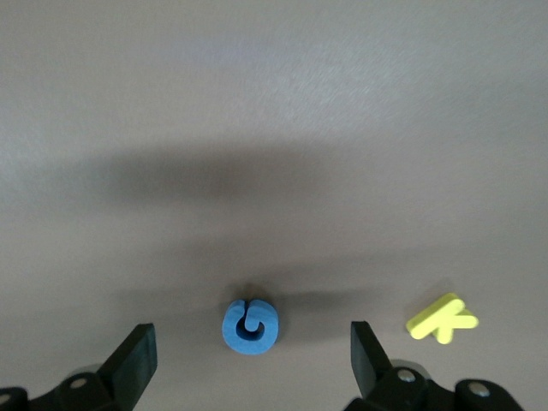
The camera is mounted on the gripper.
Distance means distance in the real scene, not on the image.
Prompt: Distance from the spot at (113, 74) to the spot at (380, 104)? Round it.
Response: 13 centimeters

Prompt: Distance from the spot at (446, 357) to the spot at (522, 52)? Round it.
Response: 17 centimeters

Prompt: Distance from the spot at (465, 101) to the spot at (128, 250)? Round it.
Response: 19 centimeters

Prompt: What's farther from the viewpoint: the spot at (465, 101) or the spot at (446, 357)?
Response: The spot at (446, 357)

Prompt: What's the camera's distance to the spot at (522, 52)? Round it.
Response: 16 centimeters

Prompt: So which is further, the spot at (113, 74) or the spot at (203, 299)?
Response: The spot at (203, 299)

Prompt: the spot at (380, 104) further than 34 centimeters from cam
(yes/no)
Response: No

